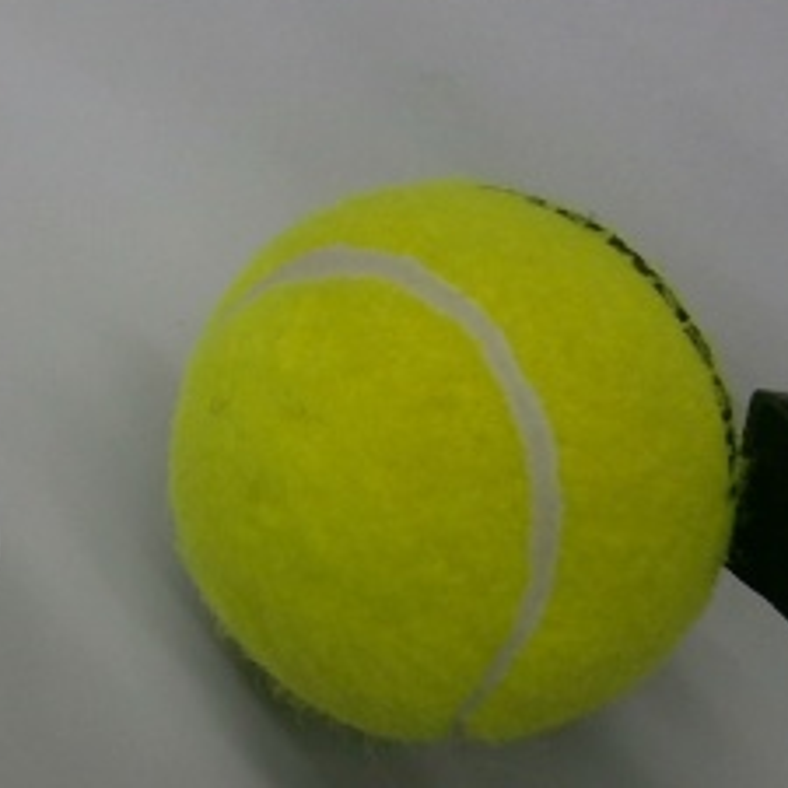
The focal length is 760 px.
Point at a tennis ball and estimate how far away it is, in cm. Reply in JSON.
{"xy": [450, 436], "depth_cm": 6.6}
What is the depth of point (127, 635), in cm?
12.5
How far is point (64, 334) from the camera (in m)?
0.14
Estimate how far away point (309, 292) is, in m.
0.07
